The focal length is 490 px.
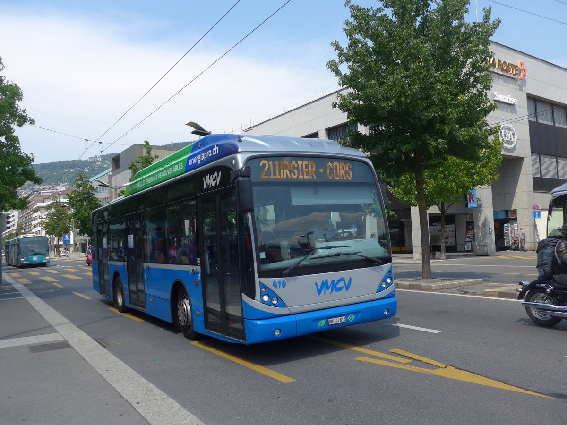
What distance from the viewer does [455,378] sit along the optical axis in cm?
522

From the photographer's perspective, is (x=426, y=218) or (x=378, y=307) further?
(x=426, y=218)

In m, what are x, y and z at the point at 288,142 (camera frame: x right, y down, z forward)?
(0.07, -0.99, 6.84)

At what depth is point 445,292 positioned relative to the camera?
1271cm

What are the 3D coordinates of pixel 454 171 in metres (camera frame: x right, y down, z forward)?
(9.72, -2.33, 27.64)

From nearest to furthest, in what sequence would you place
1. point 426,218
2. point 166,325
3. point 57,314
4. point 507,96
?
point 166,325
point 57,314
point 426,218
point 507,96

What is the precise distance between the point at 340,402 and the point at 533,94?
37339 mm

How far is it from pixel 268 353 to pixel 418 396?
2.62 m

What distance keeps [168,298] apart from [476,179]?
78.2 feet

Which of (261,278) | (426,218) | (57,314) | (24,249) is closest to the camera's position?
(261,278)

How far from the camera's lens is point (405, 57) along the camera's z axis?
527 inches

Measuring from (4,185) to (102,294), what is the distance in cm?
744

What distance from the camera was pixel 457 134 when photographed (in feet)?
42.8

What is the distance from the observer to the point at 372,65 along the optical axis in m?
13.7

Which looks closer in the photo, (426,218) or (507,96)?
(426,218)

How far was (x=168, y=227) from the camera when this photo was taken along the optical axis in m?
8.59

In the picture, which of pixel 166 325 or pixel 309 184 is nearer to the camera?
pixel 309 184

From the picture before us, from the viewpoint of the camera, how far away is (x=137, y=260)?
10344 millimetres

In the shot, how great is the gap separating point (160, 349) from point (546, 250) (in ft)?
20.4

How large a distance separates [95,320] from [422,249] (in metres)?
9.37

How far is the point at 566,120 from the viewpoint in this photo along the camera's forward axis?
3897 centimetres

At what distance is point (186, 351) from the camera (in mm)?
7273

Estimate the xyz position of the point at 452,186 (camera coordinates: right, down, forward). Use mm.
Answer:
(9626, -1467, 27688)
